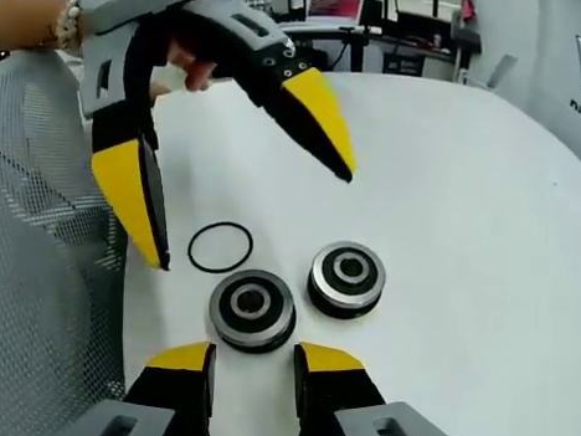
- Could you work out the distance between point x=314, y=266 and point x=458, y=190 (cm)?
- Around 18.6 cm, point to point.
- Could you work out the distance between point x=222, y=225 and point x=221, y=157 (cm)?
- Around 9.4 cm, point to point.
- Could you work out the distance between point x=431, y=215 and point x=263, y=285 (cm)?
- Around 15.1 cm, point to point.
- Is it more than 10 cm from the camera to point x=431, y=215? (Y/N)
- Y
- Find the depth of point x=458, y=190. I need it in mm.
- I'd estimate 223 mm.
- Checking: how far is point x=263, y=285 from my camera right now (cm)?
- Depth: 12.9 cm.
